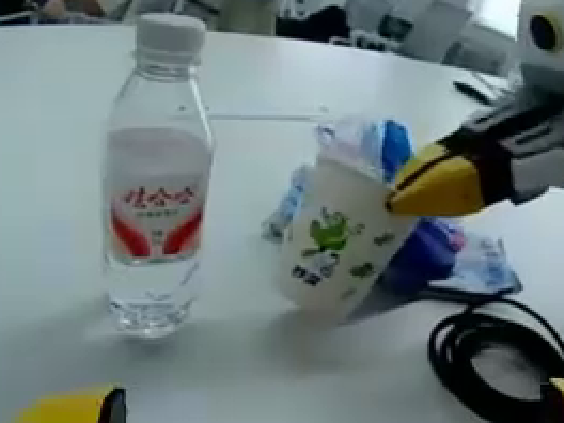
If a cursor that belongs on the bottle located at (159,142) sat on the paper cup located at (345,238) instead, which way would it be off, left or right? right
In a horizontally mirrored copy of this shot, the paper cup located at (345,238) sits on which side of the bottle located at (159,142), right or left? left
